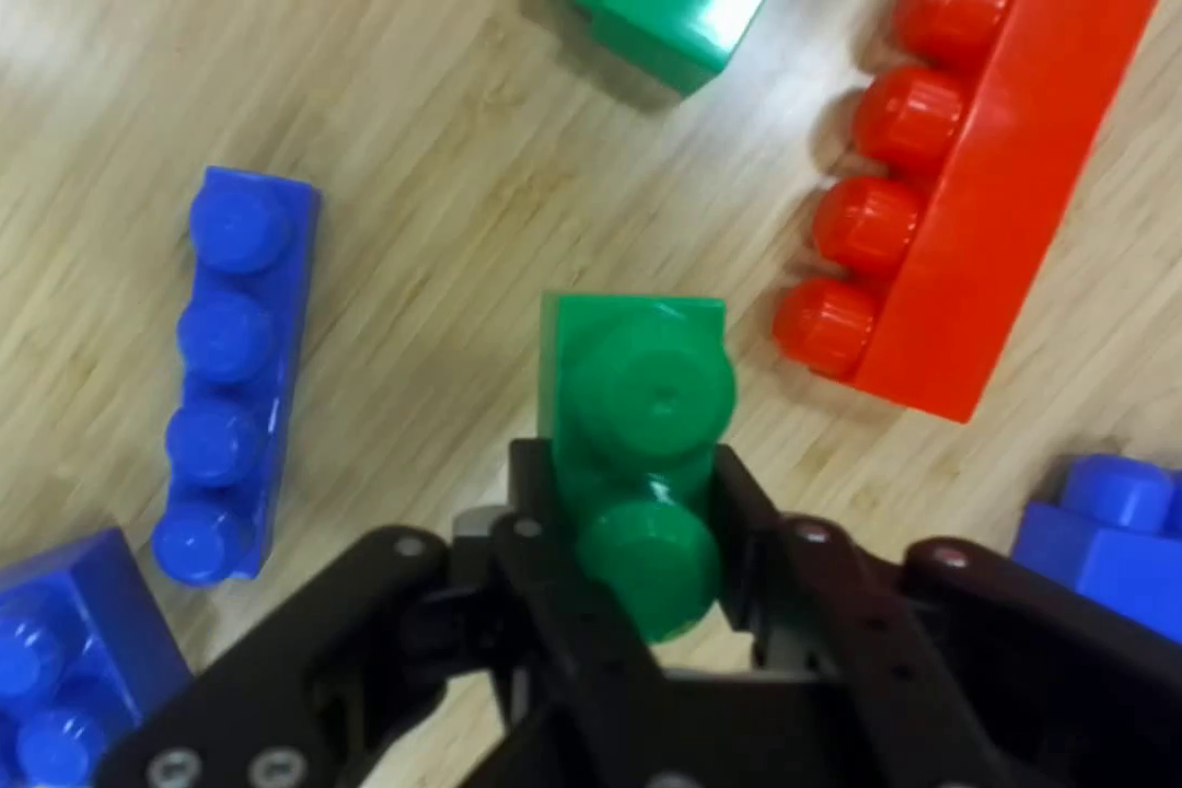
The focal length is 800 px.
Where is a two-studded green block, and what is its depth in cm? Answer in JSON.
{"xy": [646, 449], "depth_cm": 13.9}
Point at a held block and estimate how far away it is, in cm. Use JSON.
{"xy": [646, 400], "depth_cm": 13.8}
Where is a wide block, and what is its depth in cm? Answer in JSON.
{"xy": [34, 662], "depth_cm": 22.0}
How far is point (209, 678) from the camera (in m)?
0.091
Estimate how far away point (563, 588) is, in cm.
10.3
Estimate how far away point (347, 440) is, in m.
0.268
